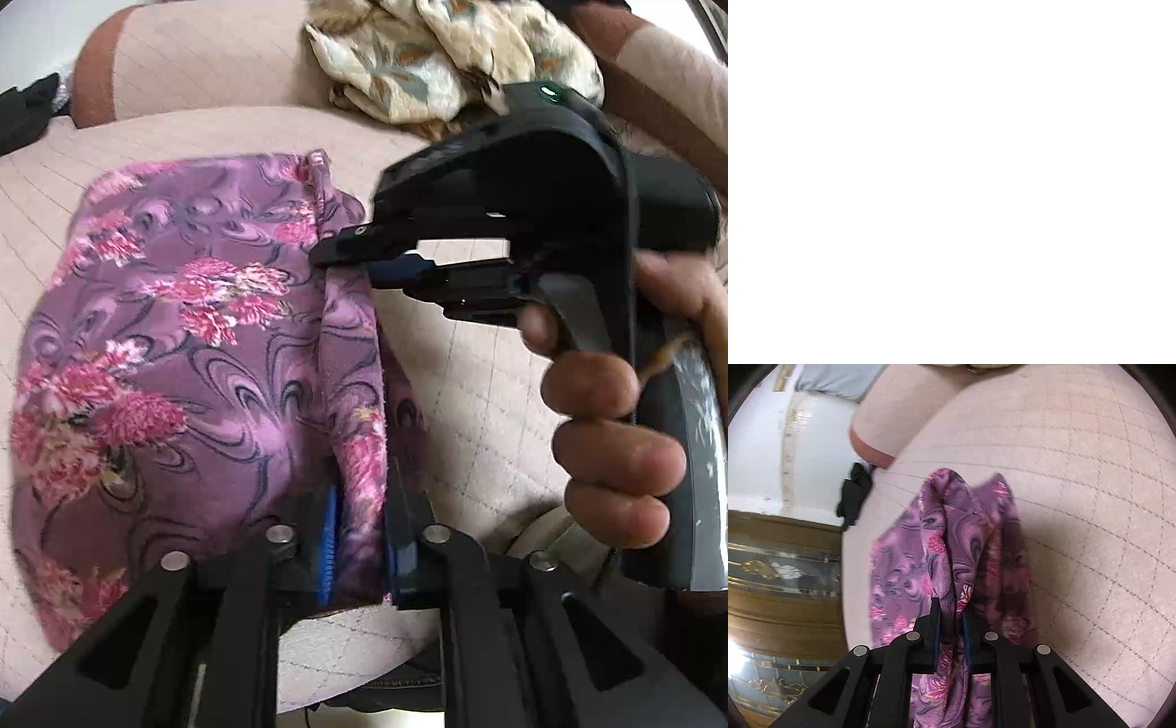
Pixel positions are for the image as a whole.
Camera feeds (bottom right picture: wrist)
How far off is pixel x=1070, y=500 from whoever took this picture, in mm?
103 millimetres

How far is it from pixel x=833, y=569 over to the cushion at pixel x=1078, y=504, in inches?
54.8 inches

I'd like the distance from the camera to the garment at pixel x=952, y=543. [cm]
11.6 centimetres

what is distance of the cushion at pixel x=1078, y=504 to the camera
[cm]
9.8 centimetres

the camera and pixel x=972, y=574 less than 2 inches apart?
No

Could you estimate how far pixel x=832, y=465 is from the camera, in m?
0.747 metres

